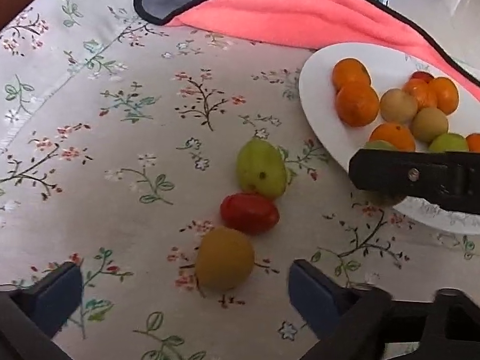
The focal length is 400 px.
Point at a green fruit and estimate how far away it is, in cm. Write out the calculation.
Position in the image: (262, 172)
Opposite edges: (236, 160), (287, 175)
Span in pixels = √((287 − 236)² + (175 − 160)²) = 53 px
Real span ≈ 2.9 cm
Distance from the camera = focal length × real span ÷ span in pixels = 400 × 2.9 ÷ 53 = 21.9 cm
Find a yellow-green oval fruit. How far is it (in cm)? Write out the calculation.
Position in the image: (226, 254)
Opposite edges: (218, 290), (232, 229)
Span in pixels = √((232 − 218)² + (290 − 229)²) = 63 px
Real span ≈ 3.0 cm
Distance from the camera = focal length × real span ÷ span in pixels = 400 × 3.0 ÷ 63 = 19.0 cm
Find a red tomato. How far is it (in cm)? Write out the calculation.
Position in the image: (250, 213)
Opposite edges: (220, 213), (278, 213)
Span in pixels = 278 − 220 = 58 px
Real span ≈ 3.1 cm
Distance from the camera = focal length × real span ÷ span in pixels = 400 × 3.1 ÷ 58 = 21.4 cm
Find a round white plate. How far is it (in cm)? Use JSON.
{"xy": [389, 68], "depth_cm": 32.6}
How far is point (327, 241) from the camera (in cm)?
21.3
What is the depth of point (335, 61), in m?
0.31
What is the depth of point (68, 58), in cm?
29.0
